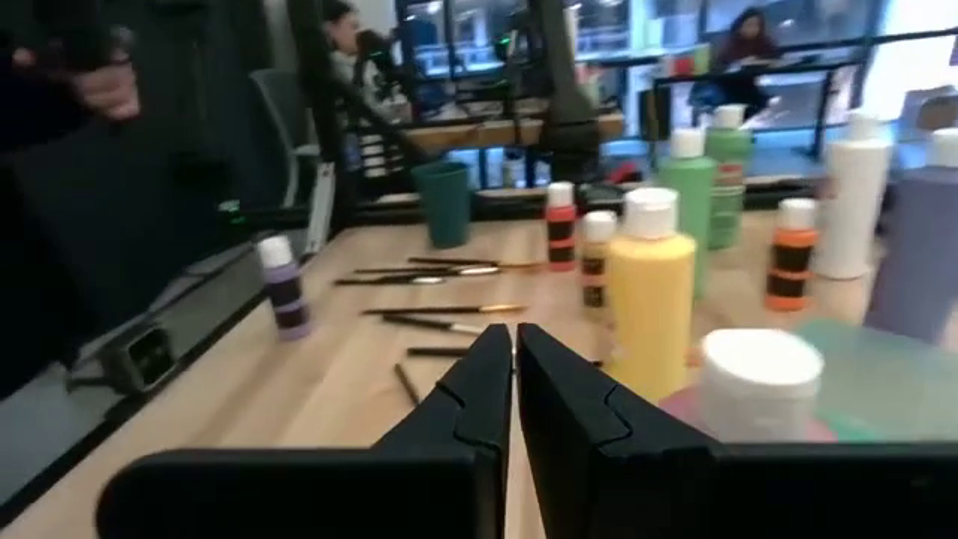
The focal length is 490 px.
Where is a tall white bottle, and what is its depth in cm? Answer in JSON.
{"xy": [859, 154], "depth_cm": 44.4}
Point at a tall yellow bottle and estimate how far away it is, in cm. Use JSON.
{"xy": [650, 252], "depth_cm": 26.0}
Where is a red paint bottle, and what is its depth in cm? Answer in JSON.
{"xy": [560, 193], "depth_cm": 54.2}
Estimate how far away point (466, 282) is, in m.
0.572
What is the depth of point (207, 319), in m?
0.538
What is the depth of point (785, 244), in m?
0.430
